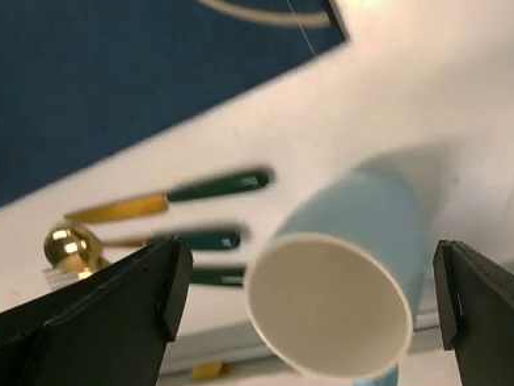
Please check if the mug's width goes beyond 120 millimeters. Reply YES or NO.
=> NO
What's the span of the mug along its longest direction?
=> About 121 millimeters.
